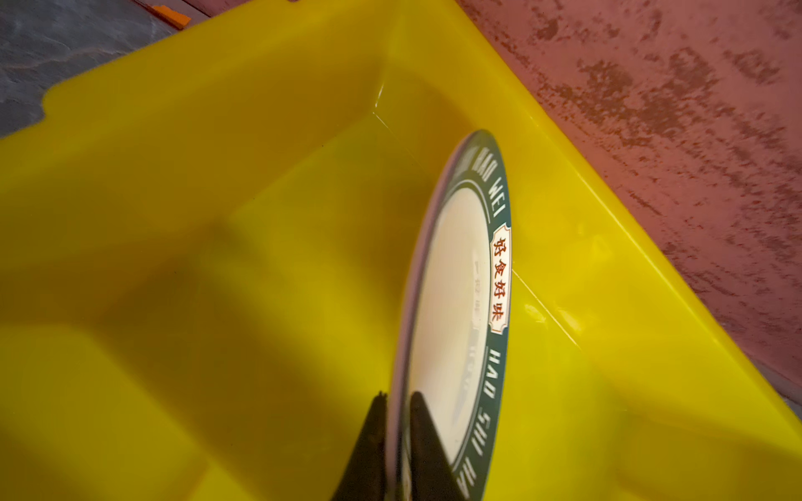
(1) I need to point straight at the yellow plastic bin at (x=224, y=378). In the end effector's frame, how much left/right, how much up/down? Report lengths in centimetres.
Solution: Left: 9.3 centimeters; down: 4.0 centimeters
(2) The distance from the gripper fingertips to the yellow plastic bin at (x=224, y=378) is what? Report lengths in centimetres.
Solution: About 11.1 centimeters
